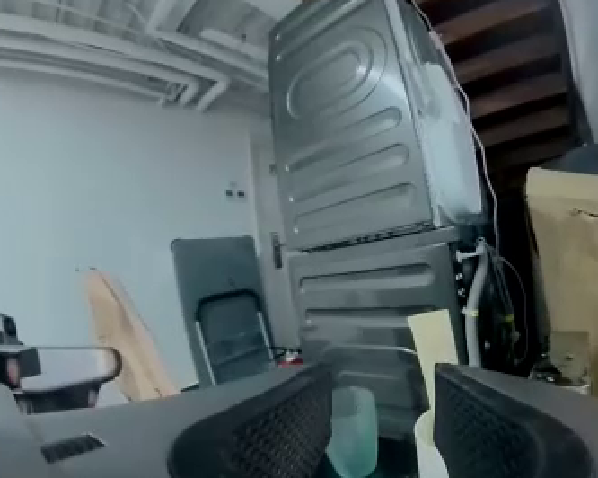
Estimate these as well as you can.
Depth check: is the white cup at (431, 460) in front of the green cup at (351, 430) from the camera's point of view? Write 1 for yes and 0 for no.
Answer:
1
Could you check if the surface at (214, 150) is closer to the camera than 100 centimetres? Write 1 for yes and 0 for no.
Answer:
0
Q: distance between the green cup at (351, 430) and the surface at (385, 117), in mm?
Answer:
about 598 millimetres
